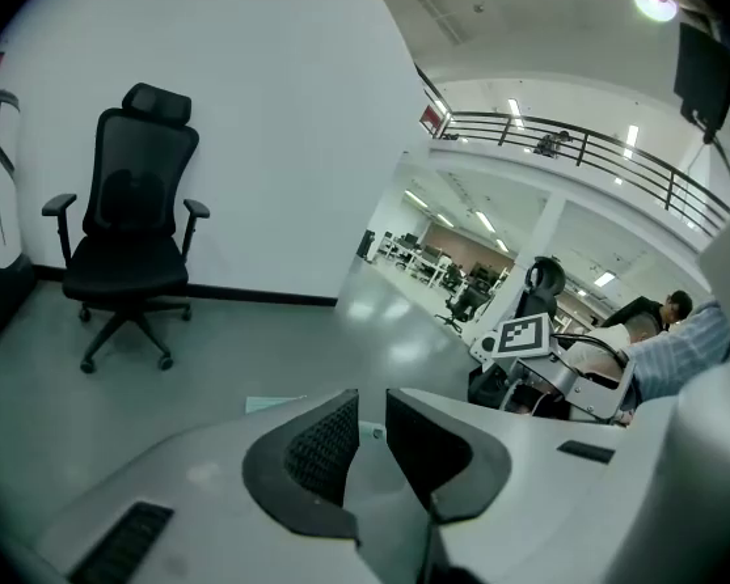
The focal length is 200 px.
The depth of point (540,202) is 225.4 centimetres.
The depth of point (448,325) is 363.7 centimetres.
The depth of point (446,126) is 309.1 centimetres.
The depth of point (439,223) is 548.5 centimetres.
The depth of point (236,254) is 121.7 centimetres.
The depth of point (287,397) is 90.7 centimetres.
